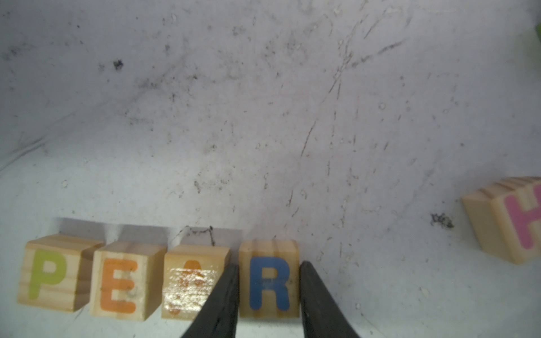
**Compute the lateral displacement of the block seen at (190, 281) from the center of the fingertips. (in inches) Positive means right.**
-1.5

